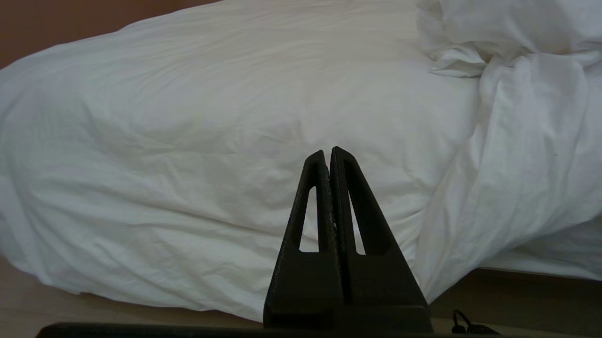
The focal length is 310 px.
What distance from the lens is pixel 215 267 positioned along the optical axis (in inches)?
21.01

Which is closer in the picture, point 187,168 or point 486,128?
point 486,128

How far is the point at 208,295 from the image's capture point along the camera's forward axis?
1.812 feet

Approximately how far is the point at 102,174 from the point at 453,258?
59.3 centimetres

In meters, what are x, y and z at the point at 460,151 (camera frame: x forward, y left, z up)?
(0.417, -0.216, 0.028)

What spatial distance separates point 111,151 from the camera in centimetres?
52.2

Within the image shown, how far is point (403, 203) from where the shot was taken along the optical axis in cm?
45.5

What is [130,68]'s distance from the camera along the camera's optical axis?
0.606 m

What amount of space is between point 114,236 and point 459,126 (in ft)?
1.984

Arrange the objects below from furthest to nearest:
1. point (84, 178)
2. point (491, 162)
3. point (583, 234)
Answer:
point (84, 178)
point (583, 234)
point (491, 162)

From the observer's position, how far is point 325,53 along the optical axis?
666mm

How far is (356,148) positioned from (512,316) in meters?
0.573

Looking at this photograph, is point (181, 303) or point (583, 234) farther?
point (181, 303)

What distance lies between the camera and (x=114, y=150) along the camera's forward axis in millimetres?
520

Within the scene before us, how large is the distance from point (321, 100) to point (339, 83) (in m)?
0.055

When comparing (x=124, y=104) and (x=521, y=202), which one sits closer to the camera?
(x=521, y=202)

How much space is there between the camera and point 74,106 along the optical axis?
0.530 m

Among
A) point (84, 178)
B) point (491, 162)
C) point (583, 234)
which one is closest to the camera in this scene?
point (491, 162)

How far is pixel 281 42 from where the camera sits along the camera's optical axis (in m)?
0.746

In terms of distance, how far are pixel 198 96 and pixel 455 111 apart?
41.7 centimetres

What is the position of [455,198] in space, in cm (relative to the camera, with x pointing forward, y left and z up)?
(43.1, -21.6, -3.8)

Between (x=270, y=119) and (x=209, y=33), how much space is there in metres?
0.499

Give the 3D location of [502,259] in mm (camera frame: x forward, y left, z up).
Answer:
(510, -338, -148)
